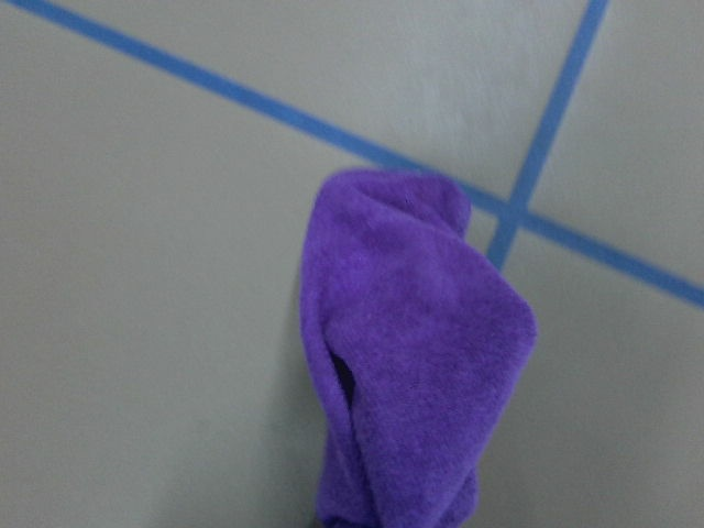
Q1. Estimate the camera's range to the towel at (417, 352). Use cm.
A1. It's about 18.7 cm away.

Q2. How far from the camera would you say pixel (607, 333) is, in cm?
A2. The camera is 26.7 cm from pixel (607, 333).

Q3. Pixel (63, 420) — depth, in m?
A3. It's about 0.261 m away.

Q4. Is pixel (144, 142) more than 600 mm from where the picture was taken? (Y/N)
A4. N

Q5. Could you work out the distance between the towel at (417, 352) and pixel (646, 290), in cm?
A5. Around 15.9 cm.

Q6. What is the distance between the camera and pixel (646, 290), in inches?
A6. Around 10.7 in.

